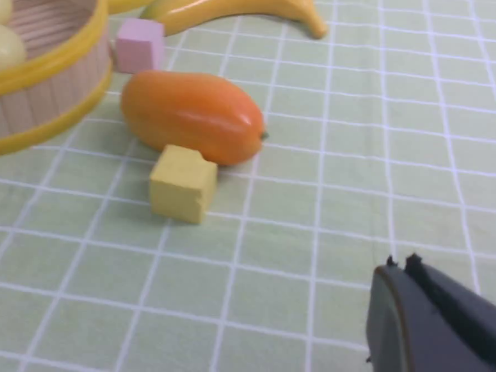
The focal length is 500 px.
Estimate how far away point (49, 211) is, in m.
0.340
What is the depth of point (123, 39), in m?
0.429
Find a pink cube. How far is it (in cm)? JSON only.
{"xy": [140, 34], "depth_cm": 43.2}
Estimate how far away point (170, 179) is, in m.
0.312
